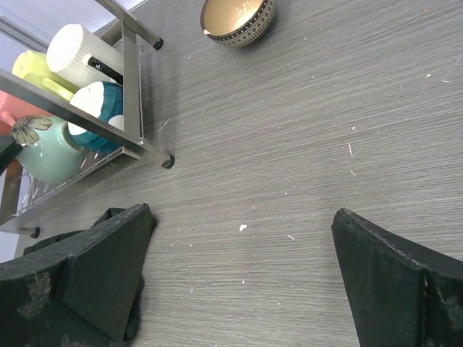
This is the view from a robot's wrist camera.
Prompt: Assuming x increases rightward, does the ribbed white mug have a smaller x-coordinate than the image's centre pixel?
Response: yes

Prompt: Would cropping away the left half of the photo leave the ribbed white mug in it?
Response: no

